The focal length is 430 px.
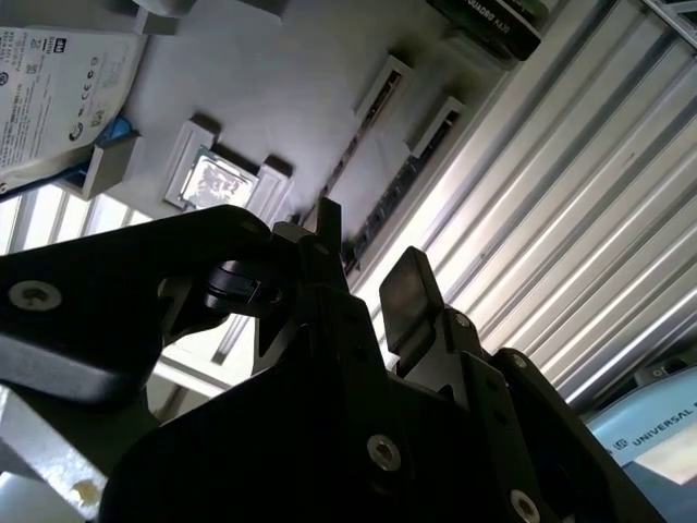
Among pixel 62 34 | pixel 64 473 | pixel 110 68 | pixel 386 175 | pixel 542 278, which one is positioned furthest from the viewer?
pixel 542 278

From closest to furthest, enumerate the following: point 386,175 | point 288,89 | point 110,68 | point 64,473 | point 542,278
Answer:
point 64,473
point 110,68
point 288,89
point 386,175
point 542,278

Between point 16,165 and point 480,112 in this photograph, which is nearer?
point 16,165

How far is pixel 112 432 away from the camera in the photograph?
0.209ft

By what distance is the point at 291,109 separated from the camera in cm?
23.9

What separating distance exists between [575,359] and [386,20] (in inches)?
10.72

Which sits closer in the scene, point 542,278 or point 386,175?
point 386,175

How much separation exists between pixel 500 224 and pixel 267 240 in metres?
0.21

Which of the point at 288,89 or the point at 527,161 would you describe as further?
the point at 527,161

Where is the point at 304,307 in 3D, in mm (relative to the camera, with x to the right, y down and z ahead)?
(-10, 11, 98)

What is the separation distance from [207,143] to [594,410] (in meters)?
0.35

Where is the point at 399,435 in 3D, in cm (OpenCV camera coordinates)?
(0.8, 2.7, 6.7)

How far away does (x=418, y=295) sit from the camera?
13.4 centimetres

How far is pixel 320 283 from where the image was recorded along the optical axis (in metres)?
0.10

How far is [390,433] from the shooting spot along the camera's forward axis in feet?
0.22

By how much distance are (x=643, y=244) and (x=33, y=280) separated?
324 millimetres

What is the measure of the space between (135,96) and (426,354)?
0.716 ft

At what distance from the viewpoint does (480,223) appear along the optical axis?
0.28m

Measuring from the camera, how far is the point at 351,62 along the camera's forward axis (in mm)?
228

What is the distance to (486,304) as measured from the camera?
0.30 metres

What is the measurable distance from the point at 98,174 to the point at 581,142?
0.27 meters

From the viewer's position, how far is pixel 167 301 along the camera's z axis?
0.281ft

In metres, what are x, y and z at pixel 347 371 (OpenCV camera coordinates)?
(0.000, 0.019, 0.074)
